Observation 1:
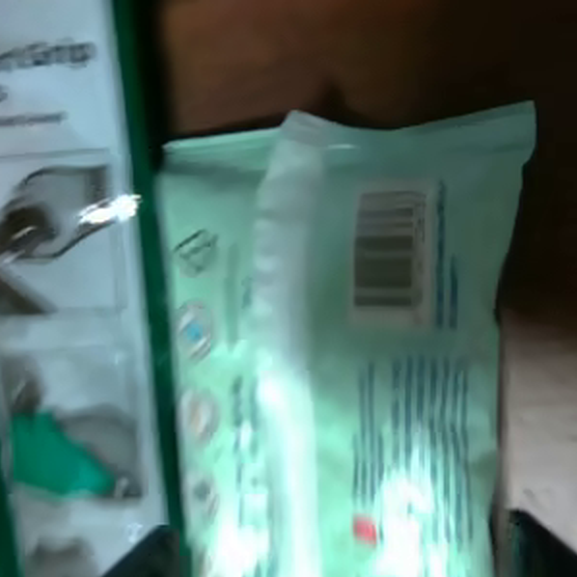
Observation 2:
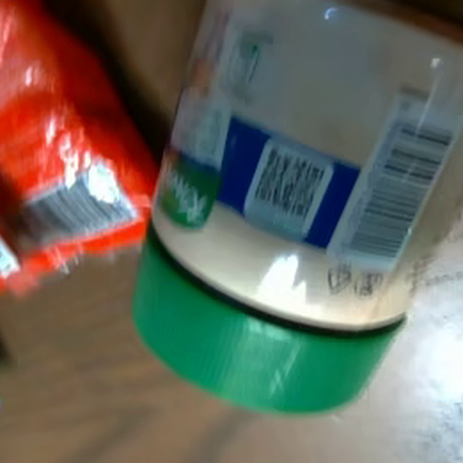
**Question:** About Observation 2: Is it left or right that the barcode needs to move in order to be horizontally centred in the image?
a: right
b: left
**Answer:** a: right

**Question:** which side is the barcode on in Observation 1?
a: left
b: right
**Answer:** b: right

